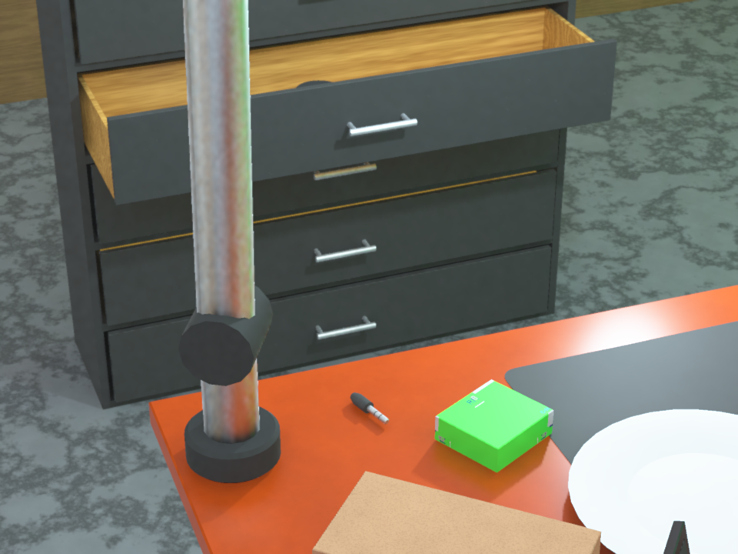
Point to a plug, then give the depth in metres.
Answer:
(367, 406), 1.574 metres

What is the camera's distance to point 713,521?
56.13 inches

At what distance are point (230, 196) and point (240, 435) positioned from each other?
9.98 inches

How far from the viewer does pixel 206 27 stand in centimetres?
126.4

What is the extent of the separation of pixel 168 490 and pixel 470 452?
1234mm

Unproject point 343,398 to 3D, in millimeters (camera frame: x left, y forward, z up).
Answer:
(26, 1601, -123)

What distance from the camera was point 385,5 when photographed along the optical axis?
2648 mm

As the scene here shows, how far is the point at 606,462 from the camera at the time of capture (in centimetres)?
148.9

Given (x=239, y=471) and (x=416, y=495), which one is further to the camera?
(x=239, y=471)

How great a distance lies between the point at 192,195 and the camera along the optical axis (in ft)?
4.466

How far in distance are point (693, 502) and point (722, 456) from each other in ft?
0.265

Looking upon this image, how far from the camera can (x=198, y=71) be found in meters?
1.288

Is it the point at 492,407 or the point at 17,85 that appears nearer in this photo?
the point at 492,407

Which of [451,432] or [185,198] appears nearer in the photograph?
[451,432]

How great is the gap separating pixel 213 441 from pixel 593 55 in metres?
1.368

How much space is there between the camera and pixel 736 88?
407.4cm

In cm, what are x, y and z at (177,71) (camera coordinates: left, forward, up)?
(32.2, 264.0, 34.6)

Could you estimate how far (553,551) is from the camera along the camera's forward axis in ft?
4.309
